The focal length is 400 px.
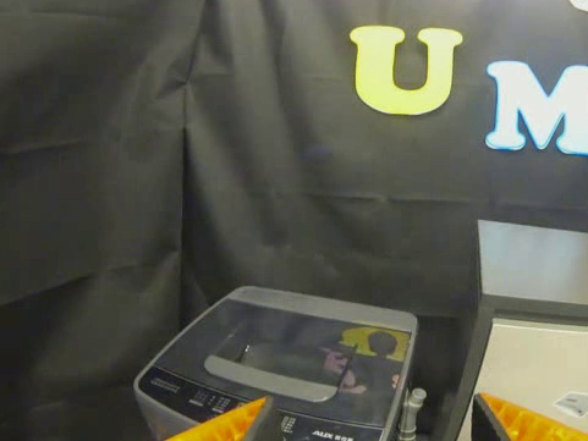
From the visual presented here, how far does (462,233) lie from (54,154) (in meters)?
1.064

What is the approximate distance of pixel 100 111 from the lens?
0.841 meters

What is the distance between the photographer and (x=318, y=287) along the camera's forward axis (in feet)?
3.792

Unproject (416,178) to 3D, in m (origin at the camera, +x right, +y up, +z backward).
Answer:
(0.336, 0.136, -1.071)

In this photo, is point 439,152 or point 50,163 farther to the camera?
point 439,152

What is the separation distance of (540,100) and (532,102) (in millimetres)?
27

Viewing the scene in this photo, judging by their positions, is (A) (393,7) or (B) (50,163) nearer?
(B) (50,163)

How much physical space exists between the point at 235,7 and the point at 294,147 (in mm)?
511

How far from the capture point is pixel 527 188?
970 millimetres

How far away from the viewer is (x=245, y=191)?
1.125 m

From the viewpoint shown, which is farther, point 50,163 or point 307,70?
point 307,70

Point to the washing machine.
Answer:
[280, 417]

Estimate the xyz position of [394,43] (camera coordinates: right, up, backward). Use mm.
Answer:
(261, 592, -1026)

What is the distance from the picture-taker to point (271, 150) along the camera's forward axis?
1104 mm

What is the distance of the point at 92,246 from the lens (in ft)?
2.886

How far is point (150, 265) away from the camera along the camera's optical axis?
3.408ft

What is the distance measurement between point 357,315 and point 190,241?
63.6 cm

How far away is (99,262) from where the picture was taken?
2.962 ft
